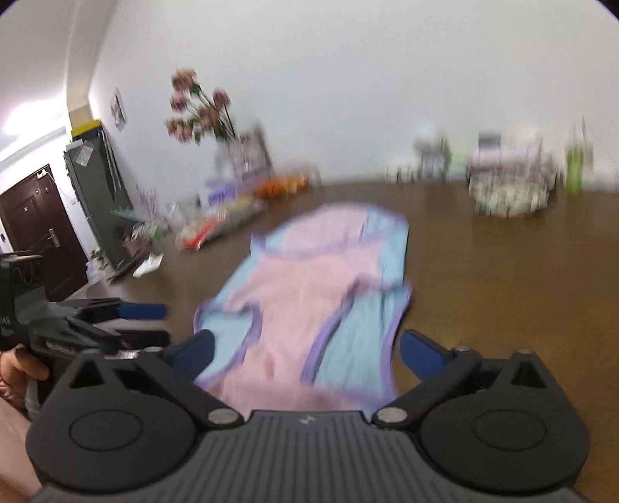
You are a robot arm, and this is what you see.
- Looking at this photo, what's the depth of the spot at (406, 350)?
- 11.6 cm
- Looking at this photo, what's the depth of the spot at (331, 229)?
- 54.0 cm
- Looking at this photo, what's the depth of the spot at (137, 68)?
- 137.7 cm
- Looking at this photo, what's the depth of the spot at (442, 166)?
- 63.4 cm
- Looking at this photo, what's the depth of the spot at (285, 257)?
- 48.3 cm
